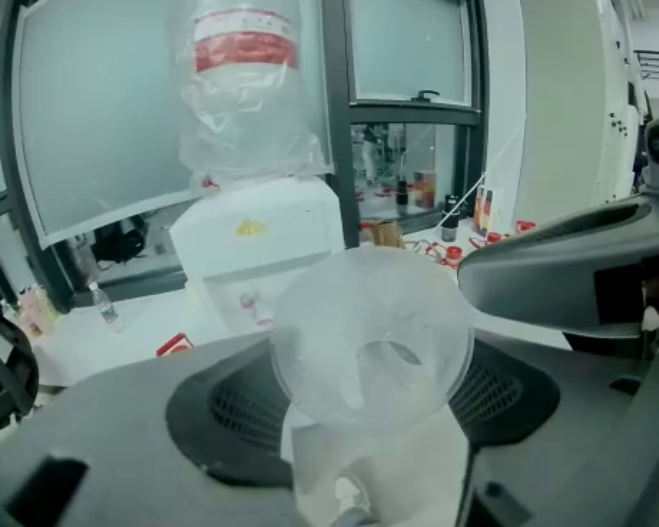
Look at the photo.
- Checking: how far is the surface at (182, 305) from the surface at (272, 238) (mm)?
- About 715 mm.
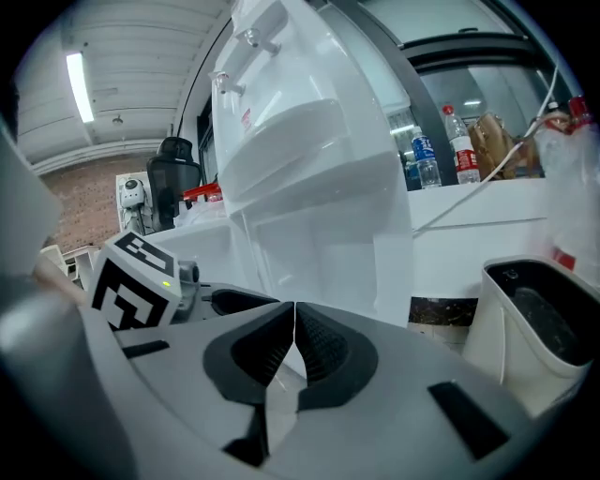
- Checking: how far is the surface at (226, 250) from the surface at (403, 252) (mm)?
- About 297 mm.
